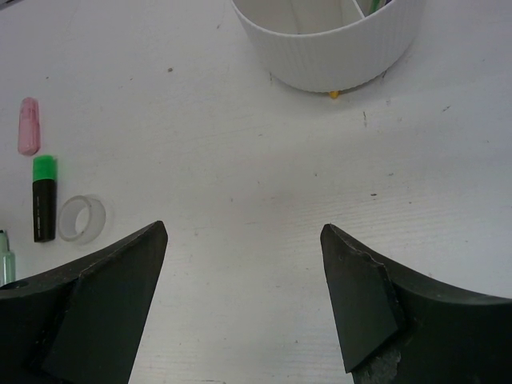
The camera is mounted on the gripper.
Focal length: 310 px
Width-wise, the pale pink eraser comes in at 0.026 m.
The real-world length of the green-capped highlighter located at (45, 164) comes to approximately 0.106 m.
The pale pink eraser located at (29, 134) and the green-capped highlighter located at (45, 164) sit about 0.064 m from each other.
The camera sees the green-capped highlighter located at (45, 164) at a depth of 0.378 m.
